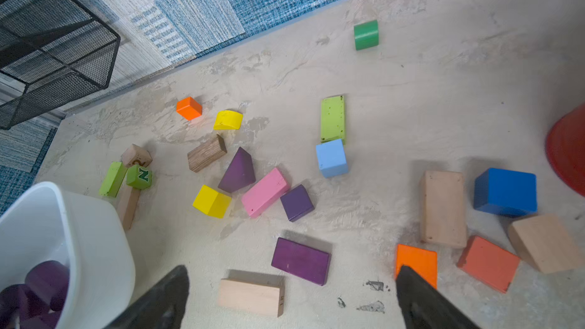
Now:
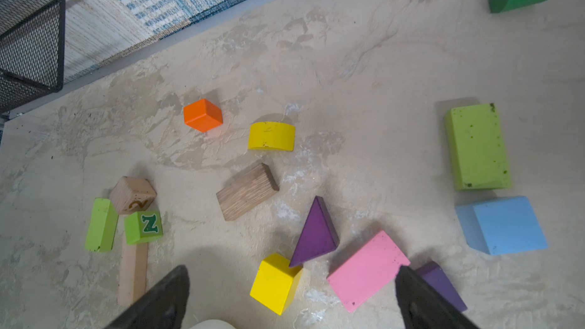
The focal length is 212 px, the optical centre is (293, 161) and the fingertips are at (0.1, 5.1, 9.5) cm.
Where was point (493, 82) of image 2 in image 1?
[351, 87]
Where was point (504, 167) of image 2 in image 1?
[342, 128]
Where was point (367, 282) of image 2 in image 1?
[261, 197]
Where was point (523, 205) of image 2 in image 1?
[338, 143]
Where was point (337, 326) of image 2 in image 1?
[244, 232]
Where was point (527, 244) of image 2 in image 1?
[336, 162]
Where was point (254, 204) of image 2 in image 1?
[209, 160]
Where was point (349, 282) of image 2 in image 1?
[251, 198]
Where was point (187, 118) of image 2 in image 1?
[178, 108]
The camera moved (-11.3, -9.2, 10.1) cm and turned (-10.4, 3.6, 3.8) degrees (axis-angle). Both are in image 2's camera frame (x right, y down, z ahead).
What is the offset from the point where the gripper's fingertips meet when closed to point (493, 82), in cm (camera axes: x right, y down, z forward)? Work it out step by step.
In image 1: (351, 87)
Lens distortion: small
Corrected for the turn = (351, 87) rotated by (10.4, -3.6, -3.8) degrees = (335, 38)
Parallax in x = 335 - 493 = -158 px
Pixels from centre = 335 - 293 = 42 px
Depth = (focal length * move right - pixels from centre * move ahead) / parallax = (212 * (-11.3) - 42 * 10.1) / (-158) = (-2395.6 - 424.2) / (-158) = -2819.8 / (-158) = 17.8 cm
Right of the camera ~ 16.8 cm
Down from the camera ~ -6.2 cm
From the fingertips = (right, down, depth) - fingertips = (16.8, -6.2, 17.8) - (0.1, 5.1, 9.5) = (16.7, -11.3, 8.3) cm
Would the fingertips close on that exact spot? no
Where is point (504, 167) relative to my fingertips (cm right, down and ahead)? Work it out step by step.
In image 1: (342, 128)
Lens distortion: small
Corrected for the turn = (342, 128) rotated by (10.4, -3.6, -3.8) degrees = (326, 85)
Parallax in x = 326 - 504 = -178 px
Pixels from centre = 326 - 293 = 33 px
Depth = (focal length * move right - pixels from centre * move ahead) / parallax = (212 * (-11.3) - 33 * 10.1) / (-178) = (-2395.6 - 333.3) / (-178) = -2728.9 / (-178) = 15.3 cm
Right of the camera = (x - centre x) * depth / focal length = (504 - 293) * 15.3 / 212 = 15.2 cm
Down from the camera = (y - centre y) * depth / focal length = (167 - 161) * 15.3 / 212 = 0.4 cm
From the fingertips = (right, down, depth) - fingertips = (15.2, 0.4, 15.3) - (0.1, 5.1, 9.5) = (15.1, -4.7, 5.8) cm
Would the fingertips close on that exact spot? no
